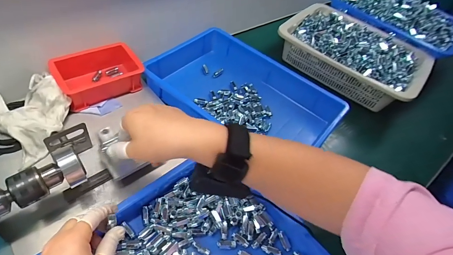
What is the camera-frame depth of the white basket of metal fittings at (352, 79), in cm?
69.0
